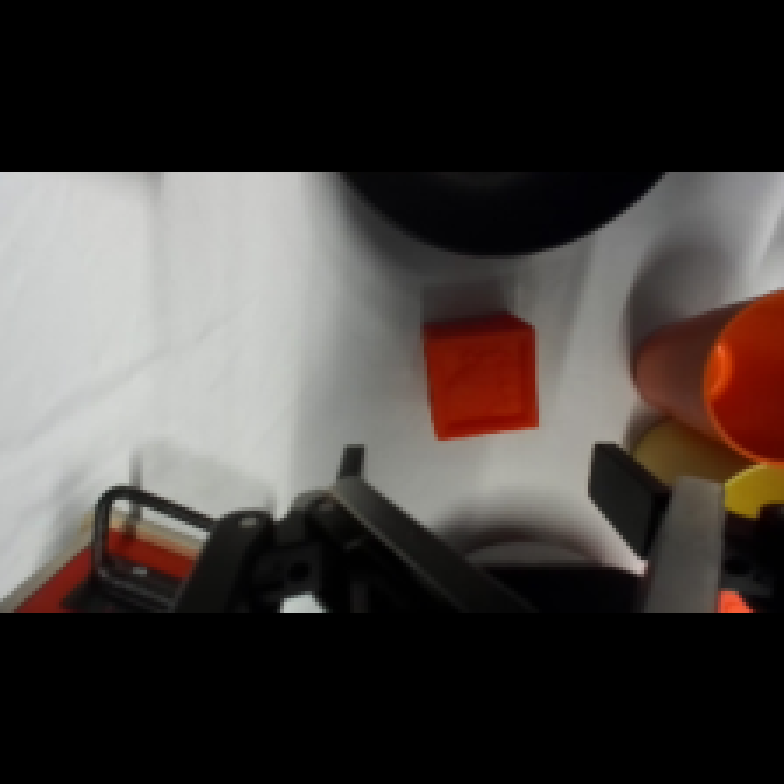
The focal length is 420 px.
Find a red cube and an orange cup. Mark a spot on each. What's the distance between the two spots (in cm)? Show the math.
Red cube: pixel (481, 372), depth ≈ 22.4 cm
Orange cup: pixel (736, 390), depth ≈ 25.6 cm
Offset across the image ≈ 16.2 cm
Depth offset = 25.6 - 22.4 = 3.2 cm
Distance = √(offset across the image² + depth offset²) = √(16.2² + 3.2²) = 16.5 cm
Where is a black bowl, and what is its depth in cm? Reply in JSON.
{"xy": [470, 215], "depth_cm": 22.8}
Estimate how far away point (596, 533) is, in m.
0.308
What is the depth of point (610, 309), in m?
0.263
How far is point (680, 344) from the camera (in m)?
0.217
